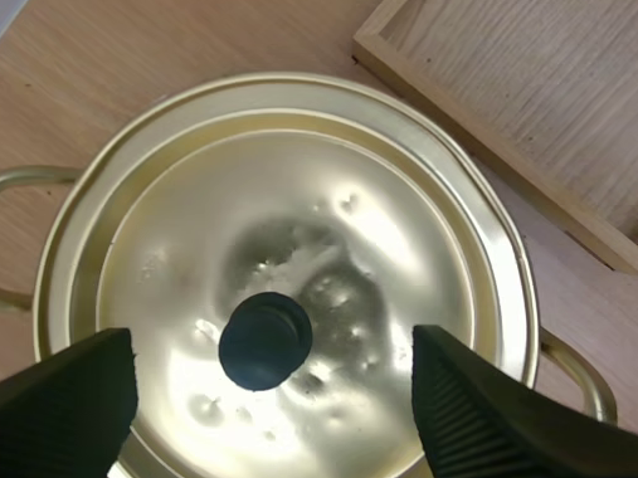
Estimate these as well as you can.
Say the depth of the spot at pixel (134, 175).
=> Seen from the camera, the spot at pixel (134, 175) lies at a depth of 17.1 centimeters.
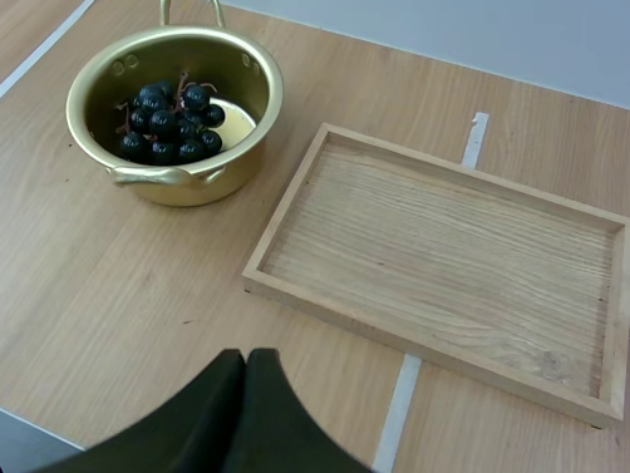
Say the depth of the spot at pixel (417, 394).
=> Seen from the camera, the spot at pixel (417, 394) lies at a depth of 33.2 centimeters.
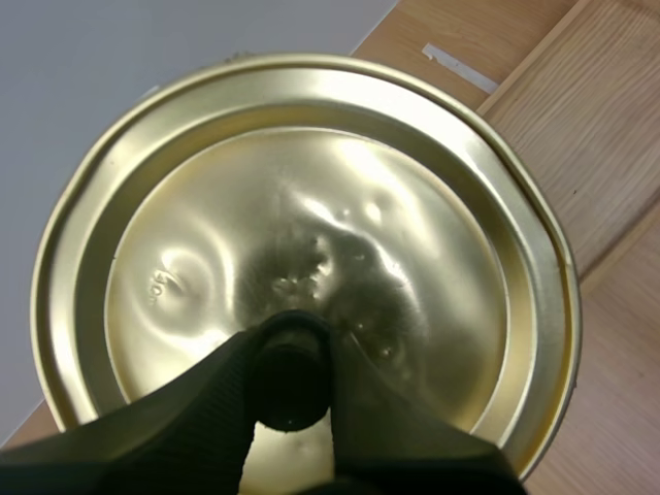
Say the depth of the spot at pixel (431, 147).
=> Seen from the camera, the spot at pixel (431, 147) lies at a depth of 12.5 centimeters.
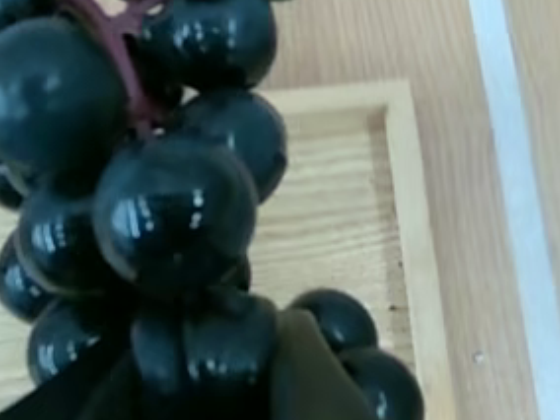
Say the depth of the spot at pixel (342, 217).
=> Seen from the camera, the spot at pixel (342, 217) lies at a depth of 25.0 centimeters.
